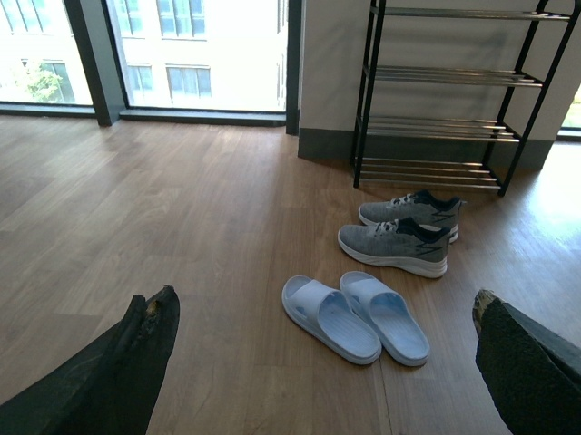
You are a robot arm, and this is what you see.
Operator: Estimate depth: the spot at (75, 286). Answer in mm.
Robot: Depth: 764 millimetres.
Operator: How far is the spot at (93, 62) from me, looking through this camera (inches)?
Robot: It's roughly 61.4 inches from the lens.
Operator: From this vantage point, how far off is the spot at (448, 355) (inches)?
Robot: Its depth is about 25.9 inches.
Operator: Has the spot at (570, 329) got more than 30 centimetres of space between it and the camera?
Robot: Yep.
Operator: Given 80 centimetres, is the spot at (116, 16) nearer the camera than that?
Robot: Nope.
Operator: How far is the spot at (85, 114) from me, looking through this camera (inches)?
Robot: Looks like 67.2 inches.
